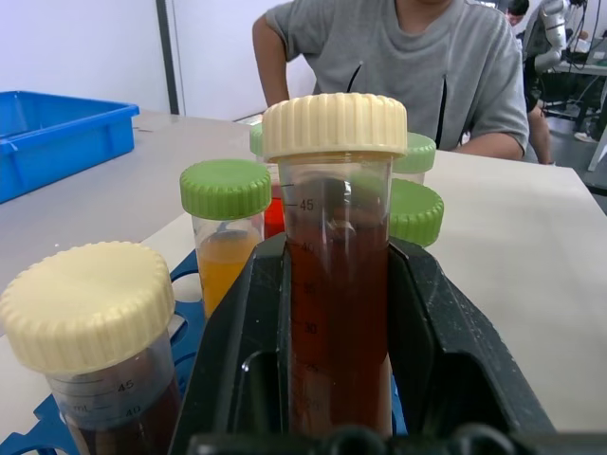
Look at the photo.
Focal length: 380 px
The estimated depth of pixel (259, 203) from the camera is 143 mm.
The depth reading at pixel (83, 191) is 430 mm.
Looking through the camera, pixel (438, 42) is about 725 mm away.
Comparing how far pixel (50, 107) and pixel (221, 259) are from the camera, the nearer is pixel (221, 259).
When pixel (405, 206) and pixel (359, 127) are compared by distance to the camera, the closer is pixel (359, 127).
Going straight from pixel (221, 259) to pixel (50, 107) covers 598 mm.
